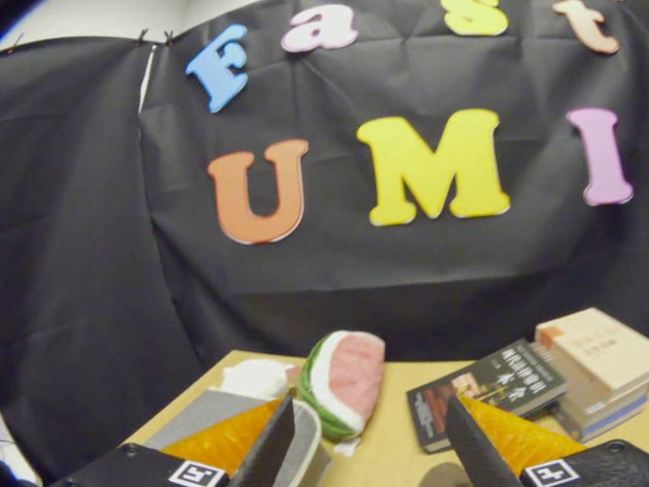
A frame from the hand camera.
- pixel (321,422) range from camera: 441 mm.
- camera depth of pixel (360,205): 788 mm.
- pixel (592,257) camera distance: 587 mm.
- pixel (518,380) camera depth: 393 mm.
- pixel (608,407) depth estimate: 249 mm.
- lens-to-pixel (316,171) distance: 819 mm.
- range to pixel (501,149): 642 mm.
